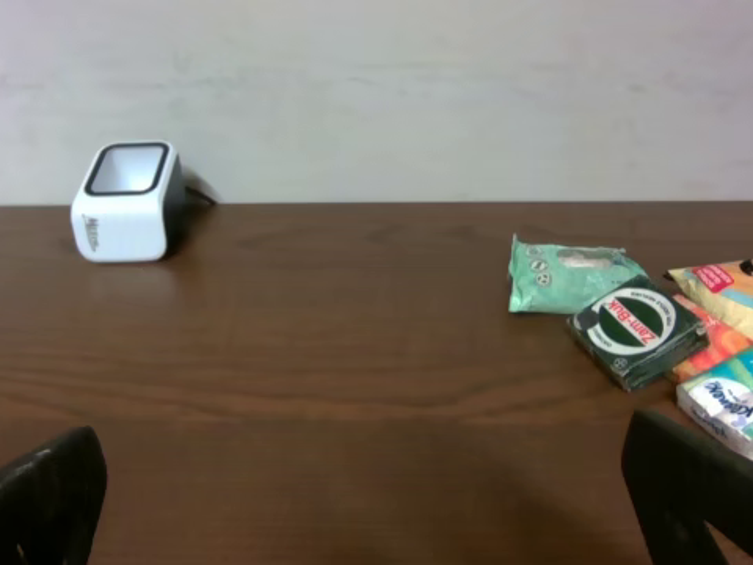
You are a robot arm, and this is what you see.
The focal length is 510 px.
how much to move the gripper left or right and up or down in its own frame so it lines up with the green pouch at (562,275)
16.7 centimeters right, 9.6 centimeters down.

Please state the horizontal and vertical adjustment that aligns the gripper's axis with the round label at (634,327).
19.3 centimeters right, 10.3 centimeters down.

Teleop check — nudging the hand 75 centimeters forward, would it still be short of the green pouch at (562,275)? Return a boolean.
False

